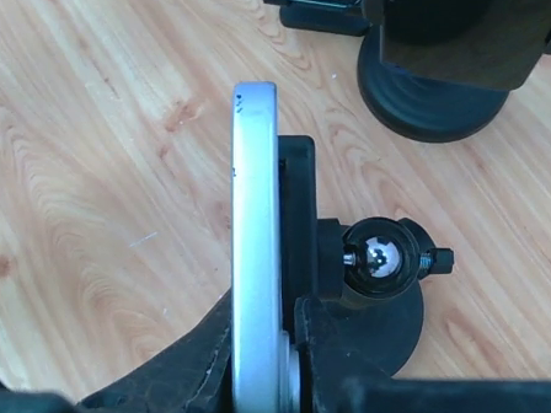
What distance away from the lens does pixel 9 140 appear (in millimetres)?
411

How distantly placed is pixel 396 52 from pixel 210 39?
0.679ft

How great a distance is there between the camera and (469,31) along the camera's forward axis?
221 mm

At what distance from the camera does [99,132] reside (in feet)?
1.335

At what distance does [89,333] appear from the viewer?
36.8 cm

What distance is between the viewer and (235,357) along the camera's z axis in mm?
88

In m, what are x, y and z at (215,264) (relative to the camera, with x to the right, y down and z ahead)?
(-0.042, 0.042, 0.373)

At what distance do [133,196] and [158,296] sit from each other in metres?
0.077

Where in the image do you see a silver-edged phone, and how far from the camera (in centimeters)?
(255, 191), 9.4 centimeters

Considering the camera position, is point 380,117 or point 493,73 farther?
point 380,117

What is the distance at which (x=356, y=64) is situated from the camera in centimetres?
40.3

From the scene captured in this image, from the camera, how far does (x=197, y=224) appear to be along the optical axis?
382 millimetres

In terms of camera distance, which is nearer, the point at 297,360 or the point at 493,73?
the point at 297,360

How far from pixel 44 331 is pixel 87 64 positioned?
0.673ft

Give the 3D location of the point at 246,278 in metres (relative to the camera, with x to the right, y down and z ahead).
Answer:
(-0.005, 0.012, 0.090)

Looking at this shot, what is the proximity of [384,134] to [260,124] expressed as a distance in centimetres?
30.4

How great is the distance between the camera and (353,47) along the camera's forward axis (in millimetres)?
407

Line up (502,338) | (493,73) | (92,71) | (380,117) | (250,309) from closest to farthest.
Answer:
1. (250,309)
2. (493,73)
3. (502,338)
4. (380,117)
5. (92,71)
